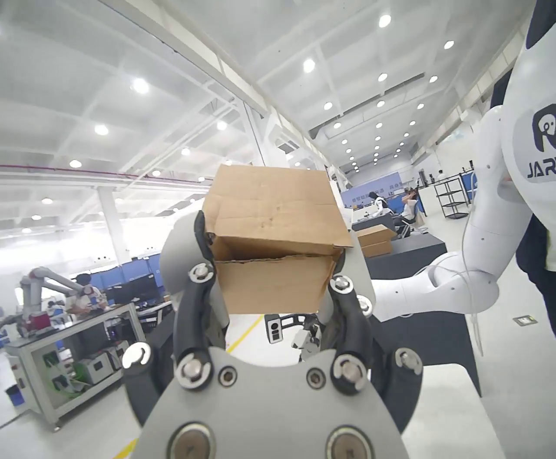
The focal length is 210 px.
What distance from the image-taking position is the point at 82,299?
2.827 m

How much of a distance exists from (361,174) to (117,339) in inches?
325.59

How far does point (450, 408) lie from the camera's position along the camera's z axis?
0.442 metres

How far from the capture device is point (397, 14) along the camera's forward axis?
10.073 feet

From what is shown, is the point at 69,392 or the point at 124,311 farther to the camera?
the point at 124,311

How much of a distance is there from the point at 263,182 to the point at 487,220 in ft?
1.444

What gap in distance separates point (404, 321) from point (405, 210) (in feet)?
15.807

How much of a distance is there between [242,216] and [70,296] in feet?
13.088

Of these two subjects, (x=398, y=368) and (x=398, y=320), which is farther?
(x=398, y=320)

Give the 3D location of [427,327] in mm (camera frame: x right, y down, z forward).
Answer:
(850, 514, 1084)

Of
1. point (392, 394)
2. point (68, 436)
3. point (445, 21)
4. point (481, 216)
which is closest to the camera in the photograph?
point (392, 394)

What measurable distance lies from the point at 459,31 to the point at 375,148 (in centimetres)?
371.3

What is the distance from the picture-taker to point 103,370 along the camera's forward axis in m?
2.293

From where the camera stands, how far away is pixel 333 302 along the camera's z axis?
8.7 cm

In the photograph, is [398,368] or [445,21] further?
[445,21]

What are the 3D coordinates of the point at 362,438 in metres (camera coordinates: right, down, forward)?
(0.022, 0.050, 0.047)

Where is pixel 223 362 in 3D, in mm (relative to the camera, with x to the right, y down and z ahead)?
(-14, 39, 61)

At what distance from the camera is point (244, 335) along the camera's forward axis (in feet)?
9.309

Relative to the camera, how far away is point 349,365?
2.35 inches

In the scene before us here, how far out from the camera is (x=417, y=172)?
669.1 cm

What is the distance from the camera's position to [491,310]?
1.625 metres

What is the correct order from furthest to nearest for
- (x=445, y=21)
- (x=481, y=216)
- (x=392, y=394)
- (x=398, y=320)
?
(x=445, y=21)
(x=398, y=320)
(x=481, y=216)
(x=392, y=394)
